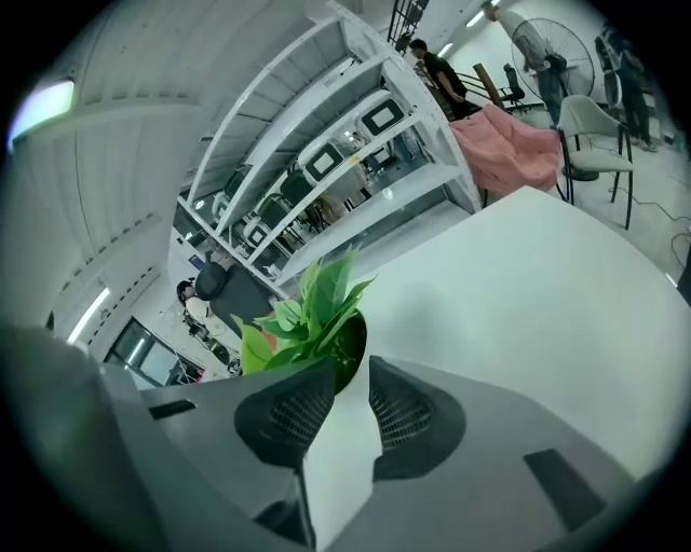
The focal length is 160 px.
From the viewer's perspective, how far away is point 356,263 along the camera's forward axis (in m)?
1.88

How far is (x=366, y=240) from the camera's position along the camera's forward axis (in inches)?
77.92

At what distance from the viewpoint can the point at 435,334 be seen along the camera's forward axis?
19.2 centimetres

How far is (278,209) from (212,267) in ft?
2.71

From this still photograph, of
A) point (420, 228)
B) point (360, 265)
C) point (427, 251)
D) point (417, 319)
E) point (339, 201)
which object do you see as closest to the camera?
point (417, 319)

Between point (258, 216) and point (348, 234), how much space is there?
0.86 m

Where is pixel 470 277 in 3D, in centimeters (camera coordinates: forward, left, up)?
(20.8, -18.0, 0.0)

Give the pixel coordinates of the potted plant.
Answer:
(308, 307)

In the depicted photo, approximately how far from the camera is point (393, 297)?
28.6 cm

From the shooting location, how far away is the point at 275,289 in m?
1.64

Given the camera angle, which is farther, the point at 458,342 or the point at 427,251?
the point at 427,251

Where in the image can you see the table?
(539,291)

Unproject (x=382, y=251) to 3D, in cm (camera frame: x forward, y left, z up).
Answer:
(168.0, -36.3, 27.3)

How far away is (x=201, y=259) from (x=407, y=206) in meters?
5.19

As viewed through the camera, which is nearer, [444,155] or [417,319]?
[417,319]

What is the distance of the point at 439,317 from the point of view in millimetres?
204

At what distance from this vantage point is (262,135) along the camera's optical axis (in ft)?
3.90

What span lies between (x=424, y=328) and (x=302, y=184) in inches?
54.21

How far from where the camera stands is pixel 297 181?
118.0 centimetres
